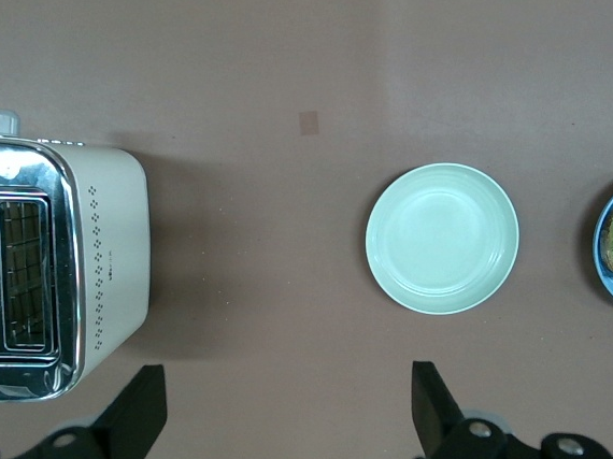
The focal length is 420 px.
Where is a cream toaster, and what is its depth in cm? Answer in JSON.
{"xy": [57, 270], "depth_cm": 37.6}
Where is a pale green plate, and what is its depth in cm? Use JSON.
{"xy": [442, 237], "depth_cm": 55.2}
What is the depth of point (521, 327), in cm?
57.4
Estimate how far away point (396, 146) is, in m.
0.546
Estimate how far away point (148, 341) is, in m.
0.573
